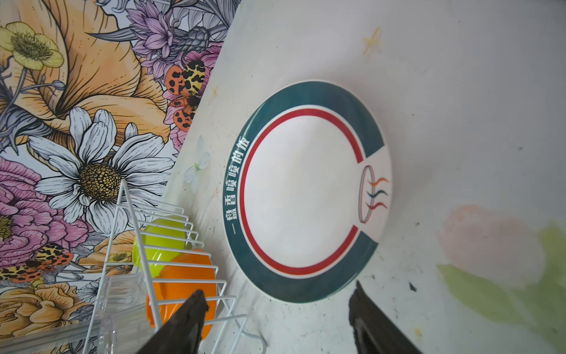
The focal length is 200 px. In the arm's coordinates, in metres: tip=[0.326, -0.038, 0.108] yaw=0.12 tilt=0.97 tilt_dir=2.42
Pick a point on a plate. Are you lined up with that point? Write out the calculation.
Plate: at (307, 193)
Spot straight below the gripper: (346, 274)
Offset right in the image ≈ -0.044 m
Offset up in the image ≈ 0.064 m
Image right, in the arm's axes = (cos(yaw), sin(yaw)) = (cos(0.12), sin(0.12)) = (0.993, 0.120)
Image up, in the arm's axes = (-sin(yaw), cos(yaw)) = (-0.120, 0.993)
Move = offset right × image right + offset up × image up = -0.044 × (0.993, 0.120) + 0.064 × (-0.120, 0.993) = (-0.051, 0.058) m
Goal = tip + move = (0.326, -0.038) + (-0.051, 0.058) = (0.275, 0.020) m
Length of the move = √((-0.051)² + 0.058²) = 0.077 m
Lined up (within 0.02 m)? 0.077 ≥ 0.02, so no
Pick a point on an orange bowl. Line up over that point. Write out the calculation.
Orange bowl: at (168, 290)
Spot straight below the gripper: (346, 274)
Offset right in the image ≈ -0.207 m
Offset up in the image ≈ -0.036 m
Image right, in the arm's axes = (cos(yaw), sin(yaw)) = (cos(0.12), sin(0.12)) = (0.993, 0.120)
Image up, in the arm's axes = (-sin(yaw), cos(yaw)) = (-0.120, 0.993)
Move = offset right × image right + offset up × image up = -0.207 × (0.993, 0.120) + (-0.036) × (-0.120, 0.993) = (-0.201, -0.061) m
Goal = tip + move = (0.326, -0.038) + (-0.201, -0.061) = (0.125, -0.099) m
Length of the move = √((-0.201)² + (-0.061)²) = 0.210 m
Lined up before moving (within 0.02 m)? 0.210 ≥ 0.02, so no
